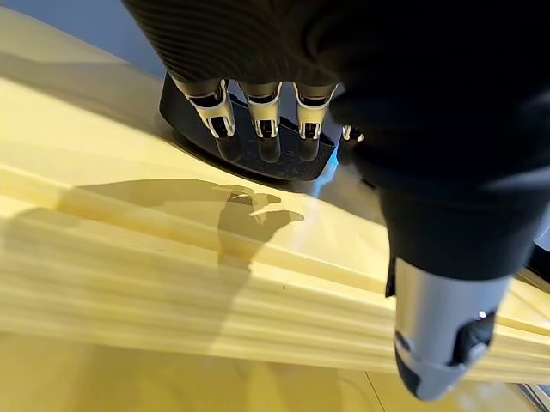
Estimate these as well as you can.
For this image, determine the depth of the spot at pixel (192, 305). 11.4 centimetres
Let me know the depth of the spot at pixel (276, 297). 12.1 centimetres
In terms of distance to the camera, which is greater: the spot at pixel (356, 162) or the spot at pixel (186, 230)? The spot at pixel (186, 230)
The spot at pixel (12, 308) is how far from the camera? 9.6 centimetres
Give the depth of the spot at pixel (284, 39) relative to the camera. 6.4 centimetres
